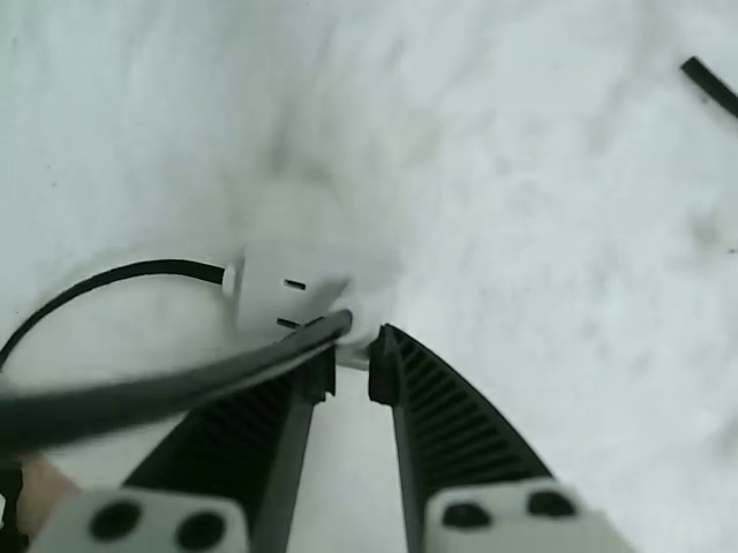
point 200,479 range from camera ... 0.084 m
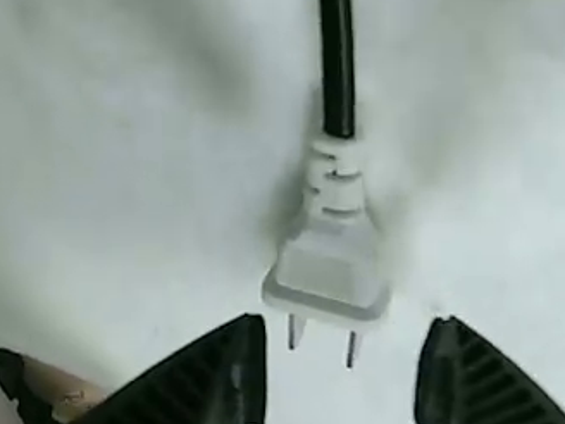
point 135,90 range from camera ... 0.134 m
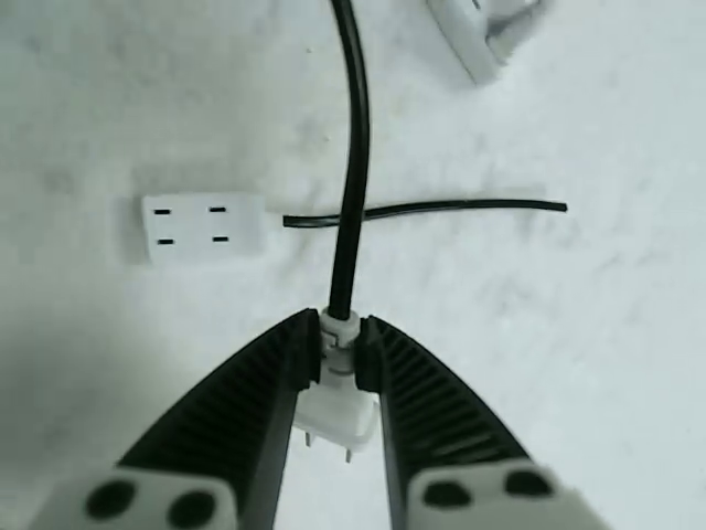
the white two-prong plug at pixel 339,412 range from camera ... 0.143 m
